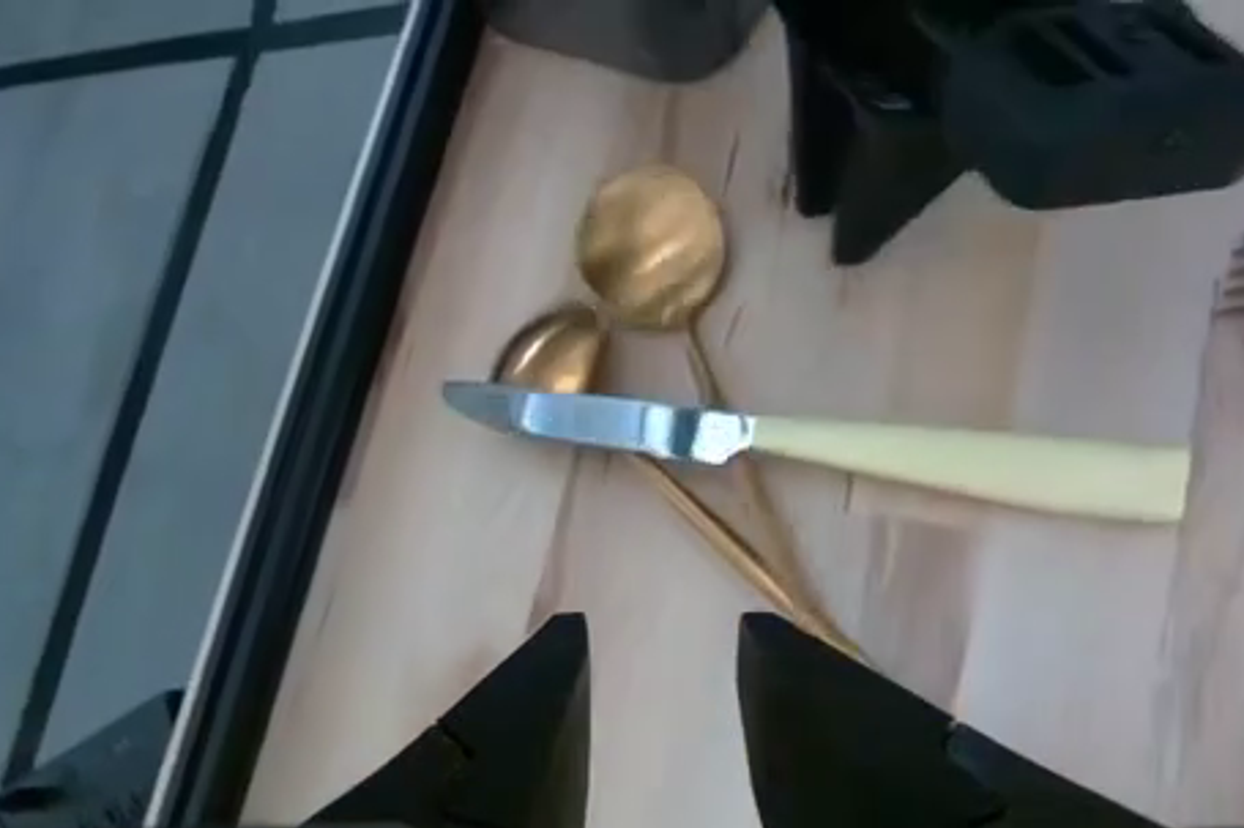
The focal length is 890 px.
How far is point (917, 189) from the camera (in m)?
0.239
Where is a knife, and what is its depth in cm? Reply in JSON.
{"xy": [1094, 479], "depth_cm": 23.3}
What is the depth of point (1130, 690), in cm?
21.9
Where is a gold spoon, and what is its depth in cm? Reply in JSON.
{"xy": [553, 356], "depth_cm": 30.3}
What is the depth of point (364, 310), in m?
0.342
